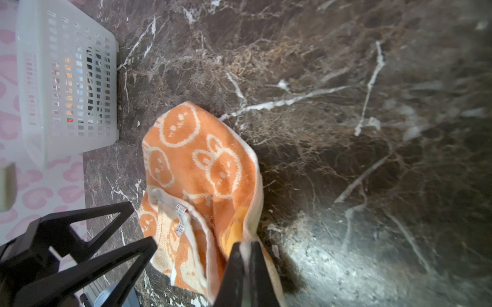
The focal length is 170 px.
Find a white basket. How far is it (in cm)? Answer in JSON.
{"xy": [67, 49], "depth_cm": 25.6}
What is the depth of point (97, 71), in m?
0.30
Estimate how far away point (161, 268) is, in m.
0.23
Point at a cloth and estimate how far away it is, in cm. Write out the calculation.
Location: (202, 206)
Opposite edges: (196, 292), (206, 111)
Size in pixels = sqrt((206 - 196)^2 + (292 - 111)^2) = 181 px
Actual size: about 18.2 cm
Depth = focal length * actual size / size in pixels = 170 * 18.2 / 181 = 17.1 cm
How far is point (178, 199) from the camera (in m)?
0.19
